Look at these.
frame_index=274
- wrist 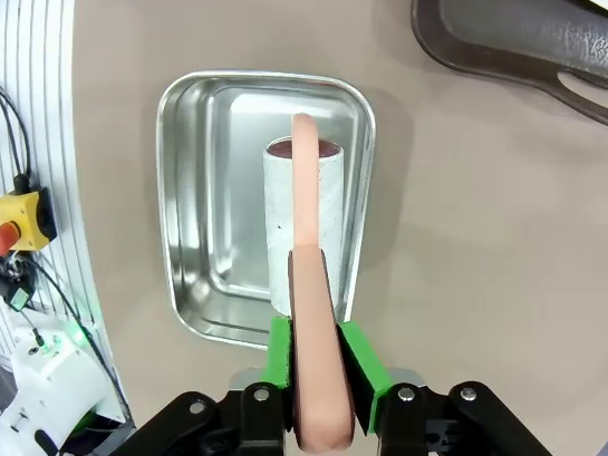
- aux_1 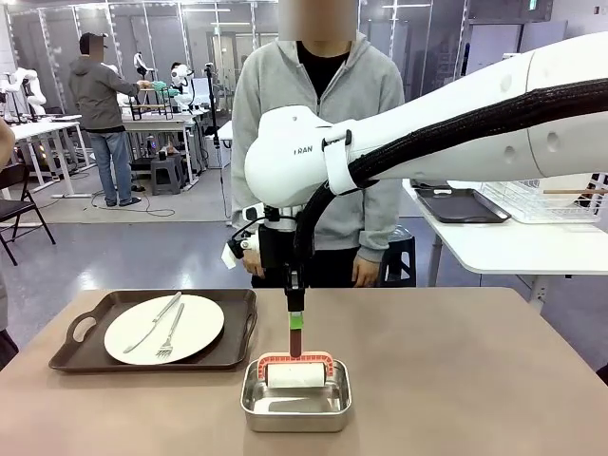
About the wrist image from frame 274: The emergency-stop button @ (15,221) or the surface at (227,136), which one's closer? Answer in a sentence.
I'd say the surface at (227,136).

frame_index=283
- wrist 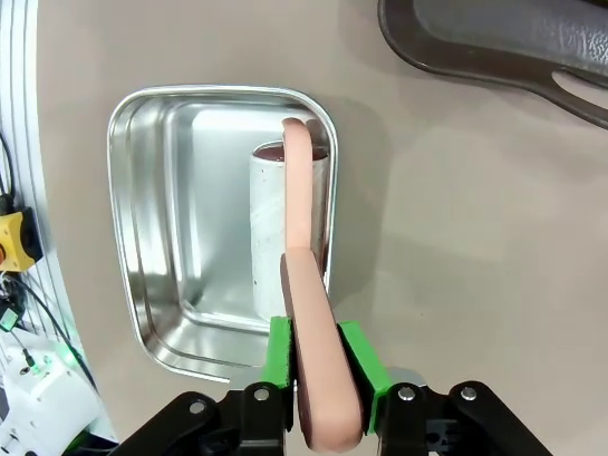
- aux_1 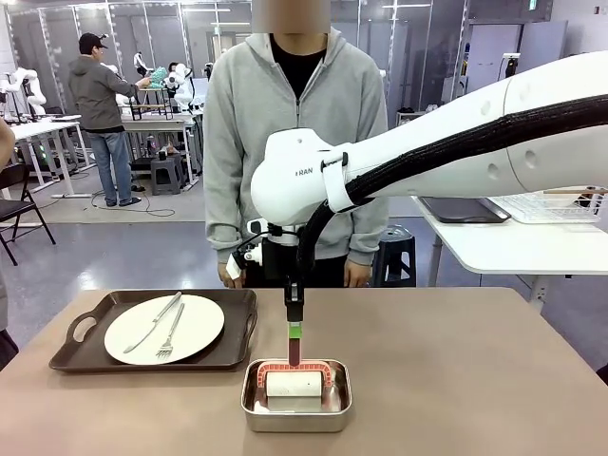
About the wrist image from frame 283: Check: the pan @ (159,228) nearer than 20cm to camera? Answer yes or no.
No

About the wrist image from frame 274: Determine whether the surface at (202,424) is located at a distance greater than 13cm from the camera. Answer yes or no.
No

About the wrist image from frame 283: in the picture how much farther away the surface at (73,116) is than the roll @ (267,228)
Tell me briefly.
About 4.6cm.

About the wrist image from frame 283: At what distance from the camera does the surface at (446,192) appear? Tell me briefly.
23.6cm, roughly.

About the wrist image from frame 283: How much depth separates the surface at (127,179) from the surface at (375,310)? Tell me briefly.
About 5.2cm.

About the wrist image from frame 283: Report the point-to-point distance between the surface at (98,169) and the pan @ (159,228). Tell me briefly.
Somewhere around 7.2cm.

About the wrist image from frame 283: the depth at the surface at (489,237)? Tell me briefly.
Estimated at 24.1cm.

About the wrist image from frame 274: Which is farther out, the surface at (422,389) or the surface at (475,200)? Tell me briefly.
Looks like the surface at (475,200).

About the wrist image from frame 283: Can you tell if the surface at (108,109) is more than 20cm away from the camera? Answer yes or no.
Yes

